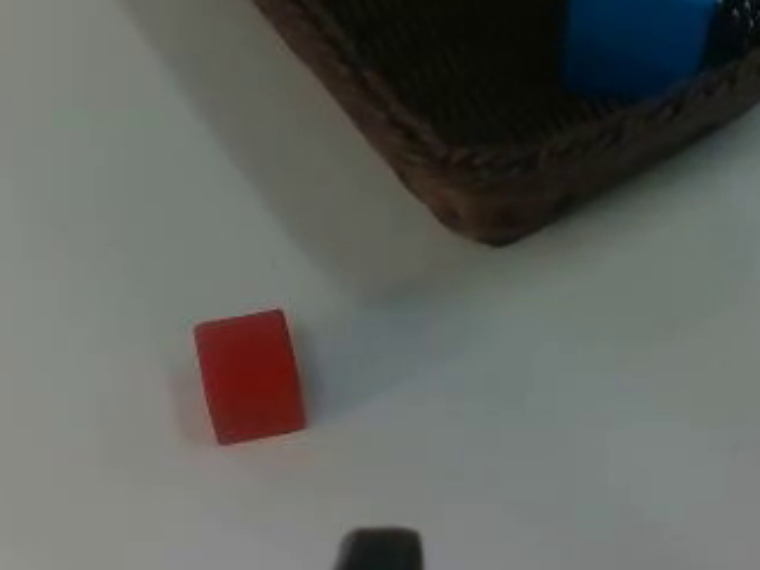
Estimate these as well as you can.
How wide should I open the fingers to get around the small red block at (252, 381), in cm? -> 2.8 cm
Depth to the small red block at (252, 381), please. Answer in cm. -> 43.5 cm
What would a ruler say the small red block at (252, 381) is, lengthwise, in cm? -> 3.9 cm
